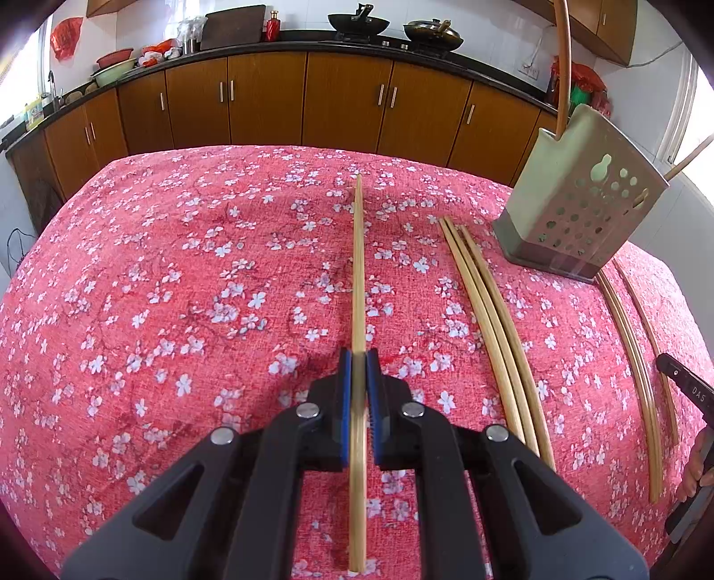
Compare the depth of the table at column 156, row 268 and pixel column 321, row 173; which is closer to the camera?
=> The table at column 156, row 268.
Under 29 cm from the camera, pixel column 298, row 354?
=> Yep.
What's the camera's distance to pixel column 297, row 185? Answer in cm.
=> 22.2 cm.
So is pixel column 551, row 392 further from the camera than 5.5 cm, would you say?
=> Yep.
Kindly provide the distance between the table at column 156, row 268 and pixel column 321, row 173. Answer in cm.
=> 16.6 cm.
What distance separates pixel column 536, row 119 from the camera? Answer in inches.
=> 39.3 in.
